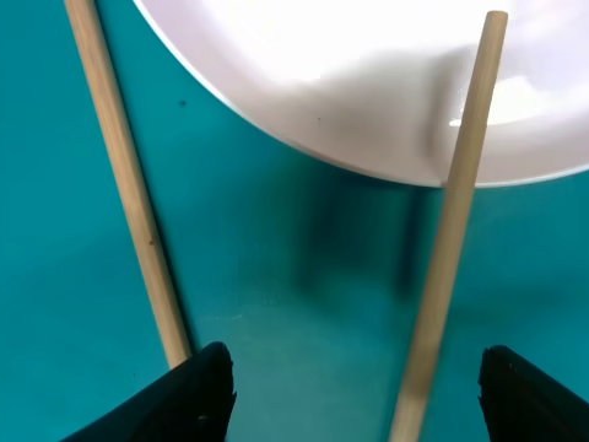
Question: sideways move needed to align with the chopstick @ <461, 179>, in cm? Use a full sentence.
Answer: The side-to-side move that centers the gripper on the chopstick @ <461, 179> is 2.5 centimetres to the right.

Question: remaining TCP advance to the chopstick @ <461, 179>, in cm? Use a full sentence.
Answer: The gripper's remaining advance to be level with the chopstick @ <461, 179> is 1.6 centimetres.

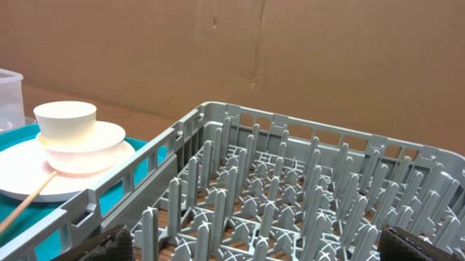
Question: sideways move needed to align with the round white plate @ <26, 168>, in cm? Use a full sentence.
Answer: The side-to-side move that centers the gripper on the round white plate @ <26, 168> is 31.8 centimetres to the left.

Question: remaining TCP advance to the round white plate @ <26, 168>, in cm? Use a full sentence.
Answer: The gripper's remaining advance to be level with the round white plate @ <26, 168> is 23.7 centimetres.

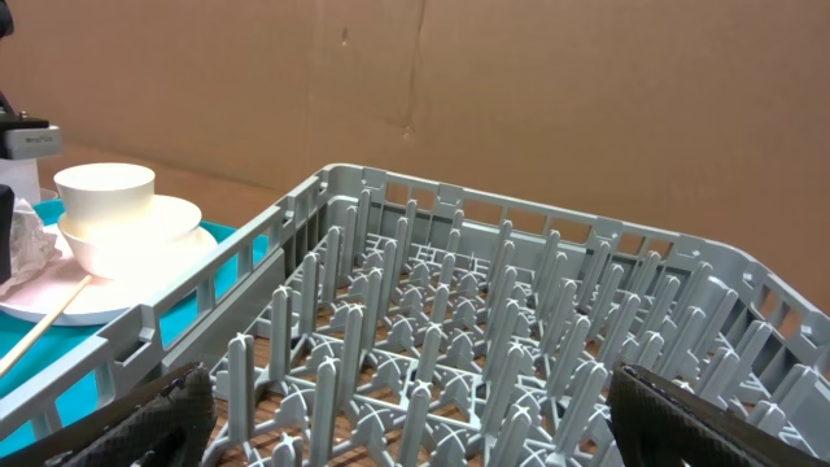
Question: sideways move needed to align with the round white plate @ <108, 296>, in cm? Use a full sentence.
Answer: The side-to-side move that centers the gripper on the round white plate is 25.0 centimetres to the left.

Question: remaining TCP advance to the round white plate, in cm? Use a full sentence.
Answer: The gripper's remaining advance to be level with the round white plate is 21.5 centimetres.

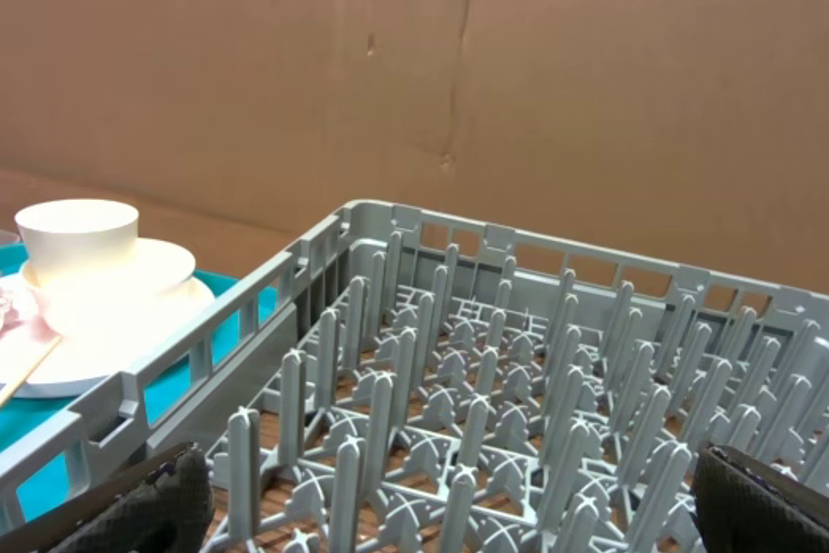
Question: sideways move needed to align with the round white plate @ <84, 358>, in cm? Use a full sentence.
Answer: The side-to-side move that centers the gripper on the round white plate @ <84, 358> is 24.9 centimetres to the left.

Question: remaining TCP advance to the round white plate @ <84, 358>, in cm? Use a full sentence.
Answer: The gripper's remaining advance to be level with the round white plate @ <84, 358> is 21.8 centimetres.

